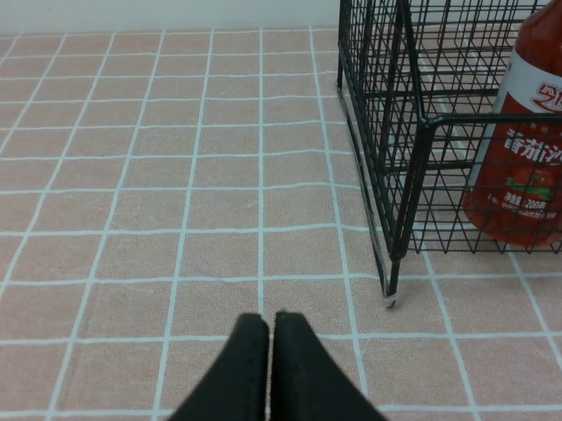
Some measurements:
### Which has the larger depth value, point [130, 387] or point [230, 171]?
point [230, 171]

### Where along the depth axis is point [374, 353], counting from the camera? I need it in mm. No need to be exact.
278 millimetres

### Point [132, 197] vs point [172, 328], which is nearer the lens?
point [172, 328]

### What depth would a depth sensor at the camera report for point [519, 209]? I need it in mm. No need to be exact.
276 millimetres

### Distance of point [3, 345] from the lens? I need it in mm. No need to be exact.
279 millimetres

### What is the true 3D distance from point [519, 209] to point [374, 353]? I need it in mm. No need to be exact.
100 millimetres

